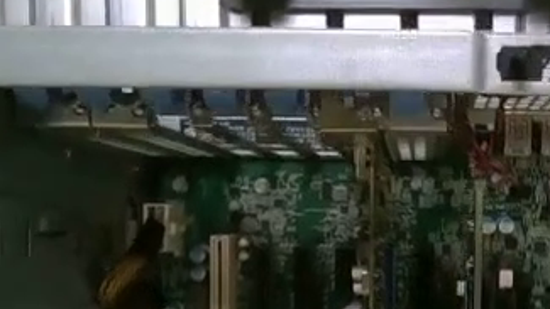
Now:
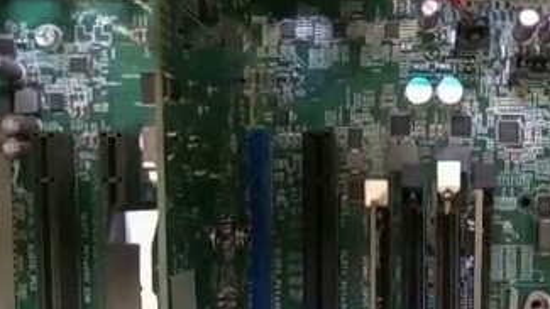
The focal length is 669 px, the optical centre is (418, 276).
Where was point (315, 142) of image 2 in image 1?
[423, 253]
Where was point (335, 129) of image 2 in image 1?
[435, 244]
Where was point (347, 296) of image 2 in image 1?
out of view
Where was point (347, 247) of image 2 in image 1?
out of view
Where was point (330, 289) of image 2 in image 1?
out of view
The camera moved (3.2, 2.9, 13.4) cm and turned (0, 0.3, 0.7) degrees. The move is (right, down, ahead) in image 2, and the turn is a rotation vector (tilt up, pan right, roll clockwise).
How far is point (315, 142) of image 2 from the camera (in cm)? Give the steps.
Match in image 1: (423, 253)
Lens distortion: small
With the camera's turn undone = (423, 253) rotated by (0, -0.3, -0.7) degrees = (419, 253)
Parallax in y = 253 − 142 = 111 px
Pixels from centre = 253 − 276 = -23 px
Depth = (focal length × move down − pixels from centre × move ahead) / parallax = (669 × 2.9 − (-23) × 13.4) / 111 = (1940.1 − (-308.2)) / 111 = 2248.3 / 111 = 20.3 cm
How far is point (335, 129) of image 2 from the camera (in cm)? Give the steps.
Match in image 1: (435, 244)
Lens distortion: small
With the camera's turn undone = (435, 244) rotated by (0, -0.3, -0.7) degrees = (431, 244)
Parallax in y = 244 − 129 = 115 px
Pixels from centre = 244 − 276 = -32 px
Depth = (focal length × move down − pixels from centre × move ahead) / parallax = (669 × 2.9 − (-32) × 13.4) / 115 = (1940.1 − (-428.8)) / 115 = 2368.9 / 115 = 20.6 cm
